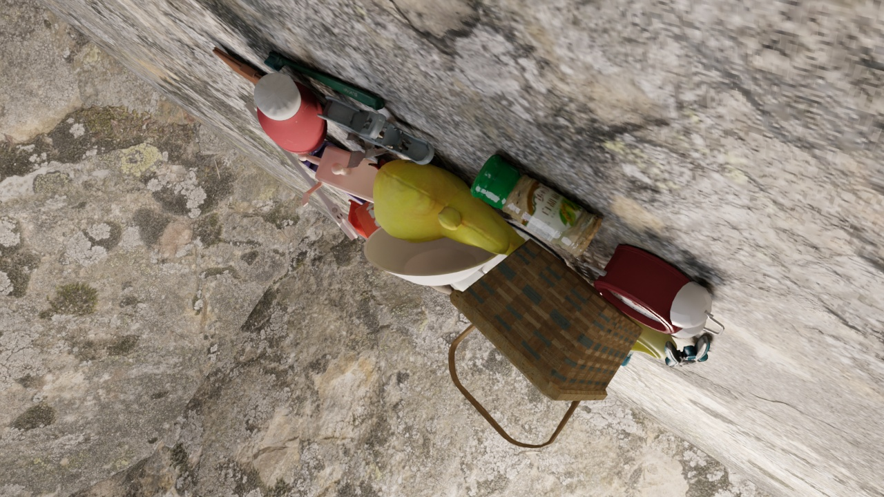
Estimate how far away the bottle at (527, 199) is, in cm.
54.3
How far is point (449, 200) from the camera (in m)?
0.66
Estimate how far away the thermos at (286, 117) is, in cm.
72.8
